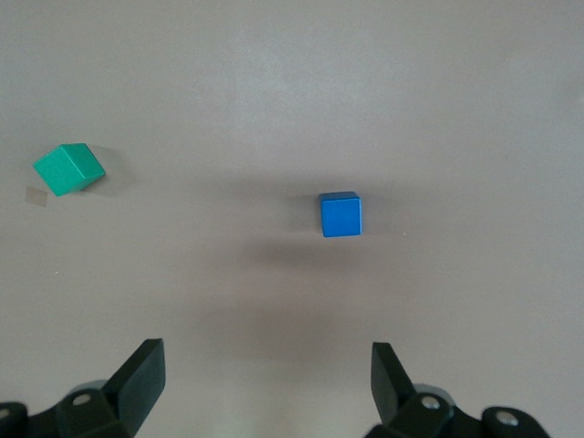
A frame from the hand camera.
### distance camera point (318, 49)
Close to 0.447 metres.

### What's the camera's distance to point (140, 380)?
Looks like 0.126 metres.

### Compute the depth of point (548, 249) in camera coordinates.
Point (548, 249) sits about 0.510 metres away.

### does point (164, 276) sit further than 0.3 metres away from the lens
True or false?
true

